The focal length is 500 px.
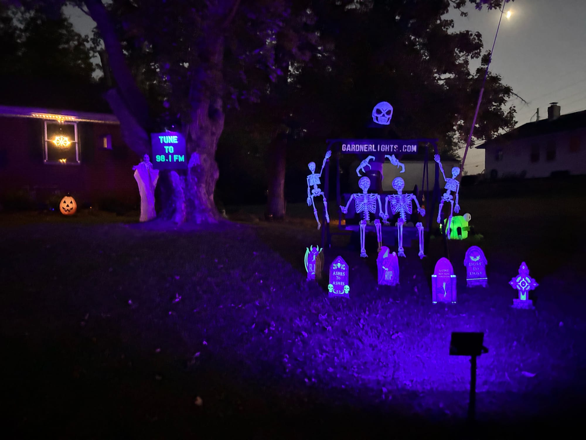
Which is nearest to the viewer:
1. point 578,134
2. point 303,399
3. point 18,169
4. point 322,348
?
point 303,399

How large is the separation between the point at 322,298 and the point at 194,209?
6.79 metres

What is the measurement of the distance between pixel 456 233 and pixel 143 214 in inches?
329

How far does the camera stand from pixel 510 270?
26.6 feet

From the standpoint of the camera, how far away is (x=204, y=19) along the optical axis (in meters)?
11.2

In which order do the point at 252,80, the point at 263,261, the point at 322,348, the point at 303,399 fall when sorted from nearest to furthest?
the point at 303,399, the point at 322,348, the point at 263,261, the point at 252,80

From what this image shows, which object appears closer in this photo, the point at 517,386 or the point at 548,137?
the point at 517,386

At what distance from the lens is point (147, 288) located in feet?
21.5

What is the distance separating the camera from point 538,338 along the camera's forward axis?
18.3 ft

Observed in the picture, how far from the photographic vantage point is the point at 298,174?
3756 cm

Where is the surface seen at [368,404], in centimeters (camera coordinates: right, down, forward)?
(64, 156, 426)

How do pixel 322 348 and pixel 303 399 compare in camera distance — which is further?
pixel 322 348

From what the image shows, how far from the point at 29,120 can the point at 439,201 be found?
15719 millimetres

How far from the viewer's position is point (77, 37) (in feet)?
103

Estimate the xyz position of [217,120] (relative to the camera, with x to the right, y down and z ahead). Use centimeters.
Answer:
(-193, -254, 1284)

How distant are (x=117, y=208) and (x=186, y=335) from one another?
48.4 ft

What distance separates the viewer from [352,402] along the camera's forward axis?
4289 millimetres

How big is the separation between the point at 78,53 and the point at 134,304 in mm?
30415

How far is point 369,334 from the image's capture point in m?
5.60

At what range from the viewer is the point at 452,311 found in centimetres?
620

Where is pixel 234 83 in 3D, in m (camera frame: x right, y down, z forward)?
(-1.56, -3.61, 13.34)

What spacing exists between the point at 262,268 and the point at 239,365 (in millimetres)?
3072
